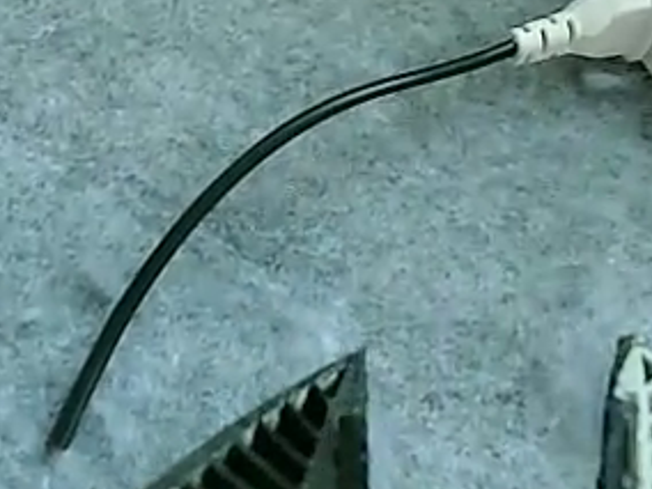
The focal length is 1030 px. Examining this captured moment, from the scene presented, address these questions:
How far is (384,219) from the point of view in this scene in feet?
0.714

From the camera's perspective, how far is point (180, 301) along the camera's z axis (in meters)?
0.202

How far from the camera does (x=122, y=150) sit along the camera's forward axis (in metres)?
0.218

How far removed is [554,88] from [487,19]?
0.97 inches

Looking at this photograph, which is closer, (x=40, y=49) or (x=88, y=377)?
(x=88, y=377)

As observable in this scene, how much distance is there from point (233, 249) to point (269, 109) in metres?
0.036

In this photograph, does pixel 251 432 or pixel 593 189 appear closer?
pixel 251 432

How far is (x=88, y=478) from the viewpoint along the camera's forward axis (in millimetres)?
183

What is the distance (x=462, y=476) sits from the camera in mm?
191

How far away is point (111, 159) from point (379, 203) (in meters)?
0.055

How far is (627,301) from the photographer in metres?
0.215

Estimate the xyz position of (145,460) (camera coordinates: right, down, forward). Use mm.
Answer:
(-31, 38, 186)

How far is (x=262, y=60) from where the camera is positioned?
23.4 cm

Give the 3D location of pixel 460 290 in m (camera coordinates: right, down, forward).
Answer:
(0.028, 0.009, 0.211)

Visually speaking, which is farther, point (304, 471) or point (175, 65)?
point (175, 65)

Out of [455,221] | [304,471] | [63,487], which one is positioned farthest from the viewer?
[455,221]

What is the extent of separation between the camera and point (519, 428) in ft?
0.648

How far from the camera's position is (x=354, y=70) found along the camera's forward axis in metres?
0.237

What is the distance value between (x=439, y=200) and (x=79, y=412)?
0.085 metres

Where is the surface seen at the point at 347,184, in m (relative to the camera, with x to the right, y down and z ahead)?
(0.005, -0.013, 0.221)

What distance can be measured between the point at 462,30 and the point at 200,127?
0.069 metres

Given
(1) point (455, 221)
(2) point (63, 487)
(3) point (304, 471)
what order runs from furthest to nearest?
(1) point (455, 221) → (2) point (63, 487) → (3) point (304, 471)
